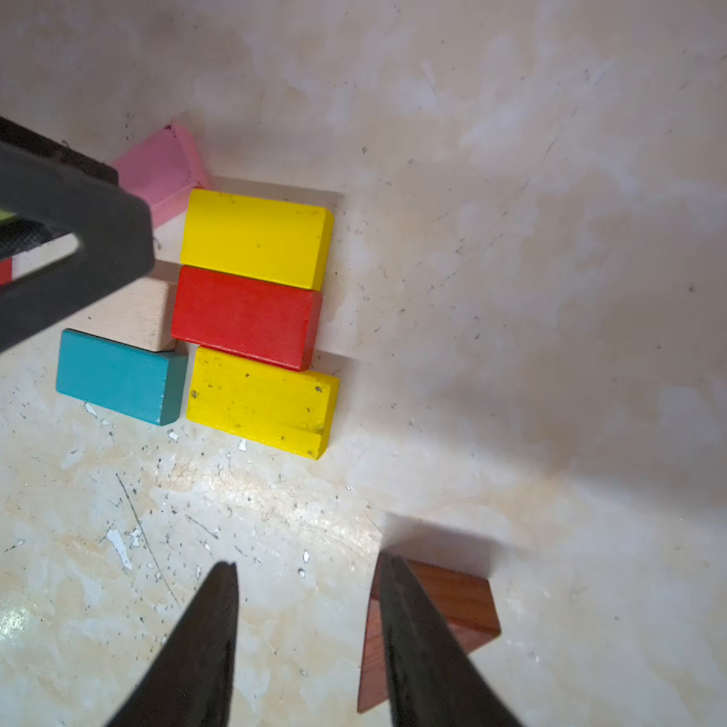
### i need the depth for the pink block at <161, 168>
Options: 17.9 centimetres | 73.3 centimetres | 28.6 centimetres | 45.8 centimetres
17.9 centimetres

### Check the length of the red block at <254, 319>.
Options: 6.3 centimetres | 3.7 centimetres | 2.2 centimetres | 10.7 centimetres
6.3 centimetres

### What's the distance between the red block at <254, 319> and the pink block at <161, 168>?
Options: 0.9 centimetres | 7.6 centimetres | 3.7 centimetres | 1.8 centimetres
7.6 centimetres

